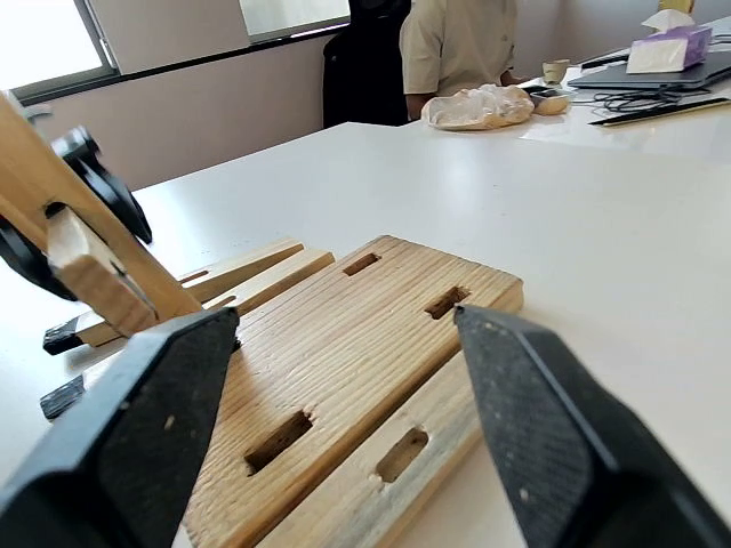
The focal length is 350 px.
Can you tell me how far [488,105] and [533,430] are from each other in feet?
2.275

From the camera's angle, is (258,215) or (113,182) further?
(258,215)

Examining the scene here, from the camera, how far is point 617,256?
26.7 cm

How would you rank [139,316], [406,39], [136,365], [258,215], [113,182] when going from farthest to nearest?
1. [406,39]
2. [258,215]
3. [113,182]
4. [139,316]
5. [136,365]

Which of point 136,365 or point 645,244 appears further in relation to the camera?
point 645,244

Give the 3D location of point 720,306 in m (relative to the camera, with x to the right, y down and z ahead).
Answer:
(0.224, 0.007, 0.211)

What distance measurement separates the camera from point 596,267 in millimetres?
262

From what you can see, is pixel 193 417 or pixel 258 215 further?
pixel 258 215

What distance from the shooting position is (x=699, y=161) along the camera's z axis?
371 millimetres

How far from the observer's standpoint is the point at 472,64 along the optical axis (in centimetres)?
109.4

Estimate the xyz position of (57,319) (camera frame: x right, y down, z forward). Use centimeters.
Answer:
(-29.8, 2.4, 34.7)

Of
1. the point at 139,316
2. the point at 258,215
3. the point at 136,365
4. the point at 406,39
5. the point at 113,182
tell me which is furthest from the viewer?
the point at 406,39

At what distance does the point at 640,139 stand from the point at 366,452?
54.1cm

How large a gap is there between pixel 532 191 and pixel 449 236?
0.421 feet

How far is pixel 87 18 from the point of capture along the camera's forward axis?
109.7cm

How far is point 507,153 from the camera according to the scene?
1.642 feet

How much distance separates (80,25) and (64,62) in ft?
0.423

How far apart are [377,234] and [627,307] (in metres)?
0.223

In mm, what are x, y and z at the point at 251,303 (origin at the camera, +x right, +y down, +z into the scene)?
(-83, 7, 277)

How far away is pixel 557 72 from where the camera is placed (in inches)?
30.45

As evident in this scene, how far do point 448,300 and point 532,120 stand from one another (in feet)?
1.823

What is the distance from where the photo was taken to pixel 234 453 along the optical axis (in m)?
0.164

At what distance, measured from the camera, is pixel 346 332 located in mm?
217
